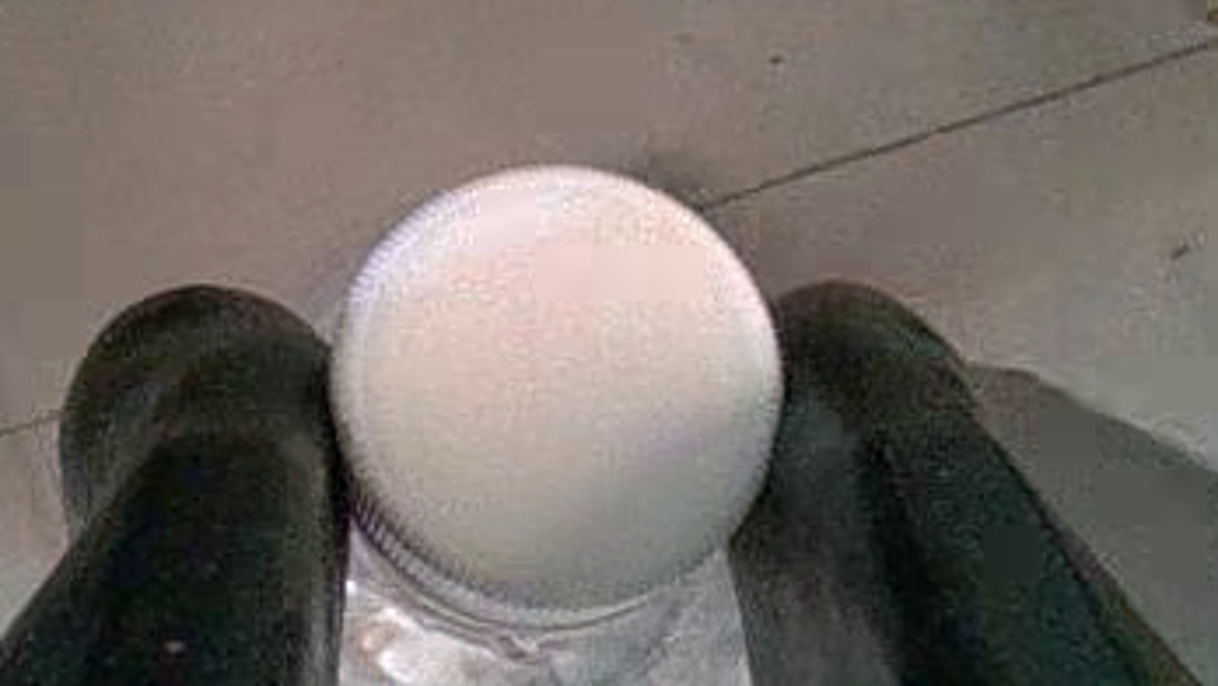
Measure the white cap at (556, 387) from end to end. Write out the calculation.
Real size ≈ 2.7 cm
Edges: (556, 169), (556, 617)
Apparent size = 617 − 169 = 448 px
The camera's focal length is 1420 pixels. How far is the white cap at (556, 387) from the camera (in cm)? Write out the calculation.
Distance = focal length × real size / apparent size = 1420 × 2.7 / 448 = 8.6 cm
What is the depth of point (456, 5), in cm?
61.6
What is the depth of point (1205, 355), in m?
0.604
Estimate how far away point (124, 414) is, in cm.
8.6
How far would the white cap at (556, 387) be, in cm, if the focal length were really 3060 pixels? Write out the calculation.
Distance = focal length × real size / apparent size = 3060 × 2.7 / 448 = 18.4 cm
